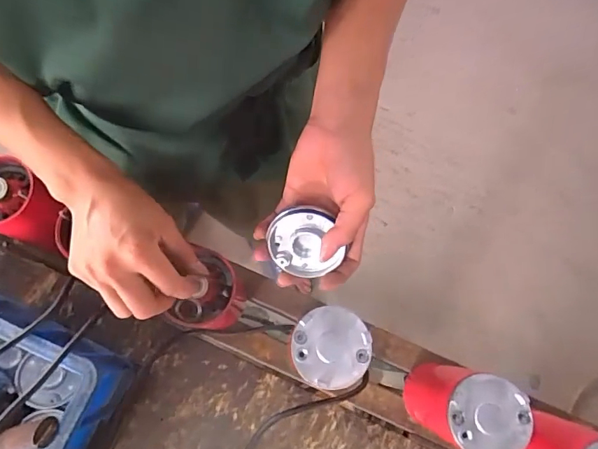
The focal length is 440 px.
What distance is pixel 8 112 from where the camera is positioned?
0.363 meters

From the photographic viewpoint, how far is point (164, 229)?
1.305 ft

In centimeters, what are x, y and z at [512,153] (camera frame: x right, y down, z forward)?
(76.8, -25.6, 162.2)

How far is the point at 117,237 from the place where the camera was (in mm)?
358

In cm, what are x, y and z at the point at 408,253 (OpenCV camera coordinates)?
(37.3, 9.9, 152.2)

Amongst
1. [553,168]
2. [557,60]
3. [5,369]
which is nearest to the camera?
[5,369]

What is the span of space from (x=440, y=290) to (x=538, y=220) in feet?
1.382

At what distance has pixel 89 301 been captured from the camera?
22.90 inches

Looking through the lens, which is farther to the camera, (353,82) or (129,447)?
(129,447)

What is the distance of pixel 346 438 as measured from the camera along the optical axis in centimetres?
55.8

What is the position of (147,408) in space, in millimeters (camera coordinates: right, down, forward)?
(-192, 234, 557)

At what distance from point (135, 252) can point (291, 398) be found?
316mm

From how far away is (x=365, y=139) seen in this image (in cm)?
38.0

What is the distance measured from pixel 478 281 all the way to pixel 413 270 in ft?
0.671

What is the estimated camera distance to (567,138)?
1.646 m

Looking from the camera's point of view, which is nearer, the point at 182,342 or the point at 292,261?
the point at 292,261

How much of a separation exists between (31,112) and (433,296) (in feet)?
4.267

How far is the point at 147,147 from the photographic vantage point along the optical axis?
49.2 cm

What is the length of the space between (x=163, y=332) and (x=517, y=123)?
5.153ft

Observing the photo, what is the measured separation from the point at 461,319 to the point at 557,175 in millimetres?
634

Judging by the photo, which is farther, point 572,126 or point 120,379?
point 572,126

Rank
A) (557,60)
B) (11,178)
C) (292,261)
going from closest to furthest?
(292,261)
(11,178)
(557,60)

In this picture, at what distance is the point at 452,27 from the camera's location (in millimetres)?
1873
